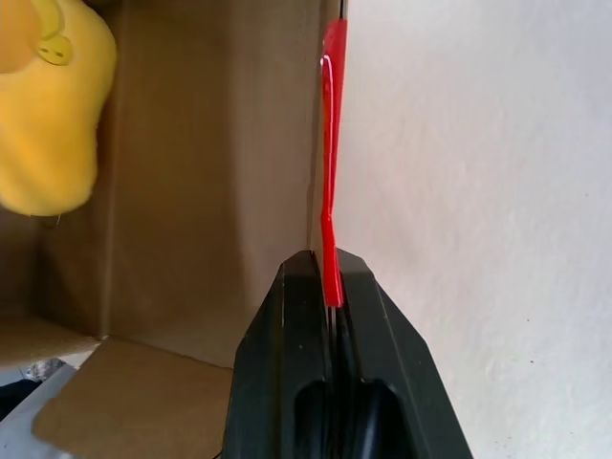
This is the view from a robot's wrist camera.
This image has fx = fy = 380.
How far does the camera sit from the surface at [432, 183]? Answer: The depth of the surface at [432, 183] is 14.0 cm.
How far does the camera sit from the surface at [57, 146]? Answer: The depth of the surface at [57, 146] is 14.6 cm.
Quick one: depth of the surface at [545, 238]? Answer: Relative to the camera, the surface at [545, 238] sits at a depth of 12.9 cm.
